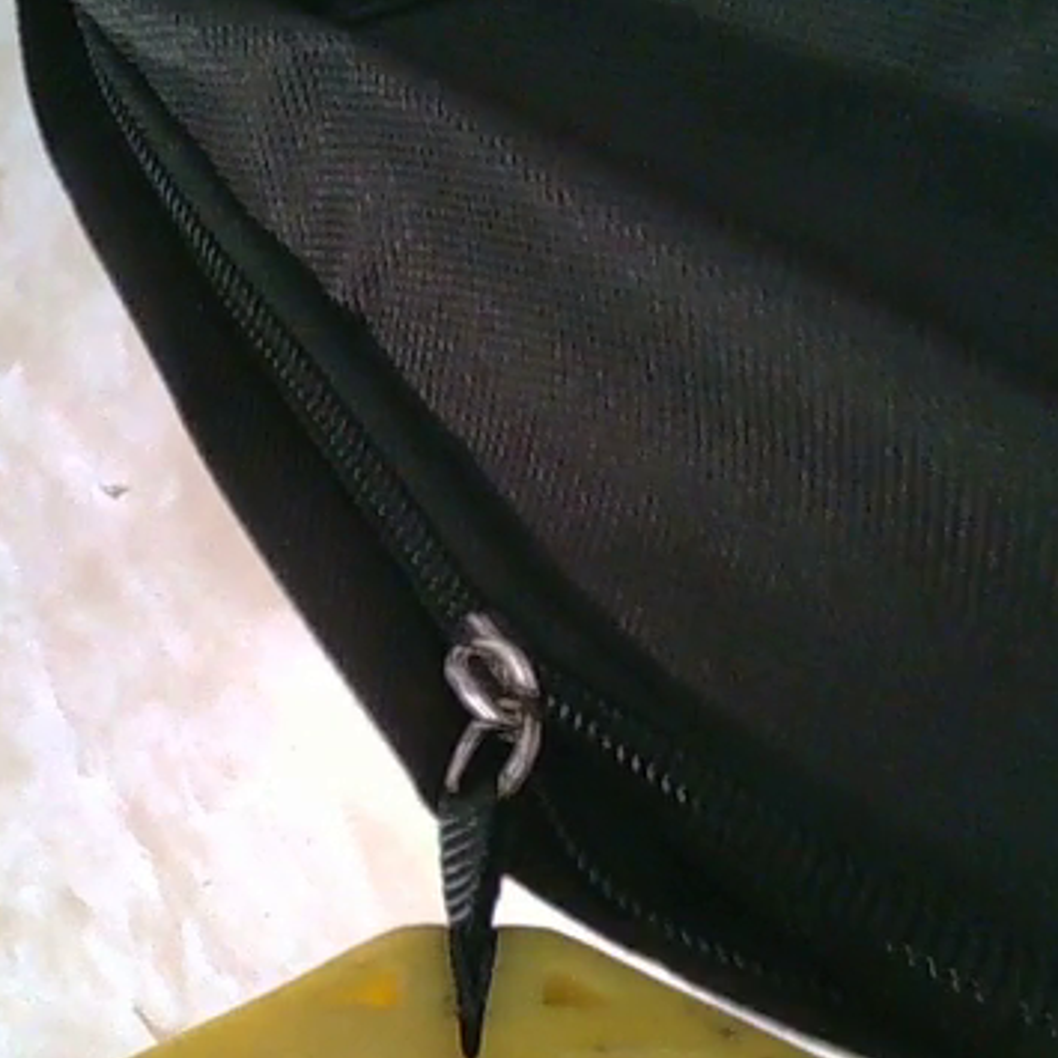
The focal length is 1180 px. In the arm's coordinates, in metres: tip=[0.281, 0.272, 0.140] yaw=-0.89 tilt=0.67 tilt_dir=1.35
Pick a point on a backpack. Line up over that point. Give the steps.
Backpack: pixel (1053, 344)
Going straight down, the gripper lands at: (792, 788)
Error right in the picture ≈ 0.043 m
Error up in the picture ≈ 0.054 m
Picture right, in the arm's axes = (cos(yaw), sin(yaw)) = (cos(-0.89), sin(-0.89)) = (0.629, -0.777)
Picture up, in the arm's axes = (-sin(yaw), cos(yaw)) = (0.777, 0.629)
Move = error right × picture right + error up × picture up = 0.043 × (0.629, -0.777) + 0.054 × (0.777, 0.629) = (0.069, 0.001) m
New position = tip + move = (0.281, 0.272) + (0.069, 0.001) = (0.350, 0.273) m
Distance to move = √(0.069² + 0.001²) = 0.069 m
Lined up before the move (within 0.02 m)? 0.069 ≥ 0.02, so no
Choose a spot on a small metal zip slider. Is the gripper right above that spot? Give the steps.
Small metal zip slider: pixel (490, 672)
Going straight down, the gripper lands at: (792, 788)
Error right in the picture ≈ 0.003 m
Error up in the picture ≈ 0.026 m
Picture right, in the arm's axes = (cos(yaw), sin(yaw)) = (cos(-0.89), sin(-0.89)) = (0.629, -0.777)
Picture up, in the arm's axes = (-sin(yaw), cos(yaw)) = (0.777, 0.629)
Move = error right × picture right + error up × picture up = 0.003 × (0.629, -0.777) + 0.026 × (0.777, 0.629) = (0.022, 0.014) m
New position = tip + move = (0.281, 0.272) + (0.022, 0.014) = (0.303, 0.286) m
Distance to move = √(0.022² + 0.014²) = 0.026 m
Lined up (within 0.02 m)? 0.026 ≥ 0.02, so no
